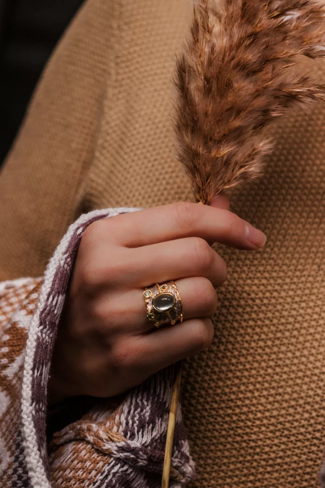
Input: Please tell me the depth of the gold ring near column 163, row 303 as seen from the camera. (in millimetres)
Output: 283 millimetres
Input: Depth estimate for pixel column 111, row 304, please. (in millimetres)
Output: 294 millimetres
Input: Quick one: depth of pixel column 194, row 67 in millimetres?
Output: 289 millimetres
Input: How far does pixel column 267, row 319 lie from the point of view of this shot in millimetres?
Output: 337 millimetres
Input: From the camera's point of view, is pixel column 127, row 317 more than 200 millimetres away? Reply YES or NO.
Output: YES
Input: Quick check: how far is the gold ring near column 163, row 303 from pixel column 194, row 67 in millimetres?
Output: 105 millimetres
